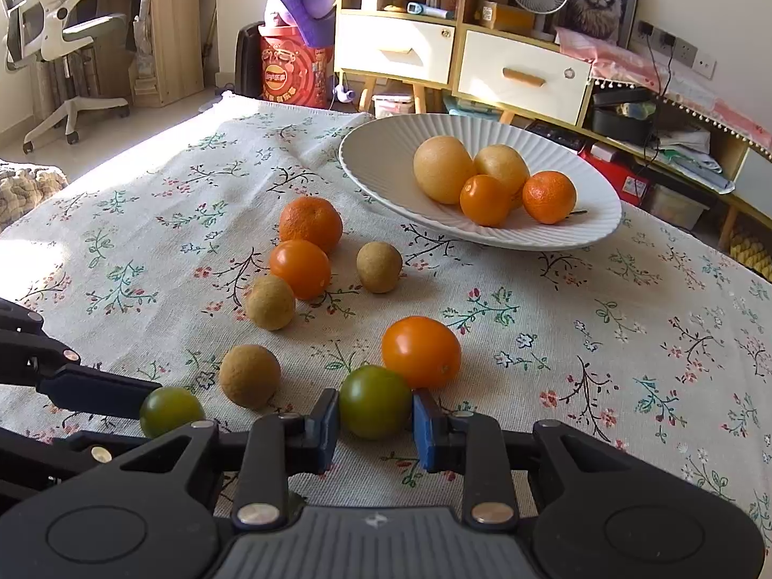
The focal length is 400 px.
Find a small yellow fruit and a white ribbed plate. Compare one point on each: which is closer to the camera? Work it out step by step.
Small yellow fruit: pixel (379, 260), depth ≈ 20.8 cm
White ribbed plate: pixel (376, 153), depth ≈ 28.3 cm
Comparison: 20.8 < 28.3
Answer: small yellow fruit
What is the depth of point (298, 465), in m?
0.099
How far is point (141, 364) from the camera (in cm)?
16.8
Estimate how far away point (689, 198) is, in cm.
89.8
